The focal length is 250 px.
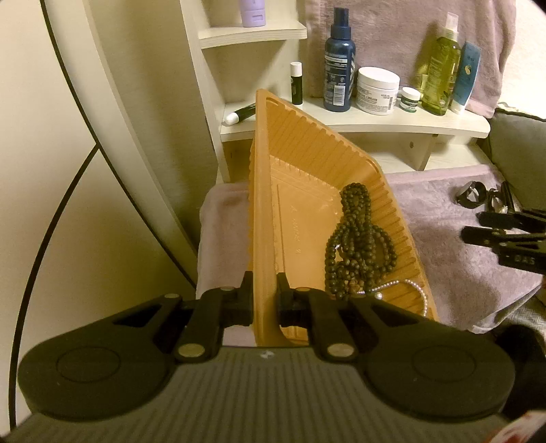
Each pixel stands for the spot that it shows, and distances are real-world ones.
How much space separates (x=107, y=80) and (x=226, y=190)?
0.26 m

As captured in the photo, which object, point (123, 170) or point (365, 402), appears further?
point (123, 170)

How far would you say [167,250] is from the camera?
24.72 inches

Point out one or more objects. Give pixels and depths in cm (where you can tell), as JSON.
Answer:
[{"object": "blue bottle", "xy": [338, 61], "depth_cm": 27.9}, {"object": "cream corner shelf", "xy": [375, 123], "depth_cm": 32.2}, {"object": "white jar", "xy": [377, 90], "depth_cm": 30.4}, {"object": "orange ribbed tray", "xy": [304, 150], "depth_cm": 31.3}, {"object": "yellow-green bottle", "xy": [440, 65], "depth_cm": 27.8}, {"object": "dark bead necklace", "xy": [357, 242]}]

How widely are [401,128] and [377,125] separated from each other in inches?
1.63

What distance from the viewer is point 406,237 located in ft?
0.89

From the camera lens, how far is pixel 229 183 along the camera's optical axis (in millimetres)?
395

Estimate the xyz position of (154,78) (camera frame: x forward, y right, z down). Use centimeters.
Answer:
(33.5, -18.4, -22.1)

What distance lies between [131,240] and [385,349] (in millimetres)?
492

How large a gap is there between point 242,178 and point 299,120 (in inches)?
5.95

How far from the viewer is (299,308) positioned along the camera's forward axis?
0.309ft

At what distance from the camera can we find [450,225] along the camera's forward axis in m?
0.32

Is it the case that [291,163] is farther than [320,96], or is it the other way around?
[320,96]

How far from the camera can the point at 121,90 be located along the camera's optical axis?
33.5 centimetres

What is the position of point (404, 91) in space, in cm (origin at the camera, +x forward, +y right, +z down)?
(32.6, 21.3, -19.7)

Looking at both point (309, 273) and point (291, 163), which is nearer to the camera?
point (309, 273)

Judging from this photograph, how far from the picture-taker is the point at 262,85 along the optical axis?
1.192 ft

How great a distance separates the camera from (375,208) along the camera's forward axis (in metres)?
0.32
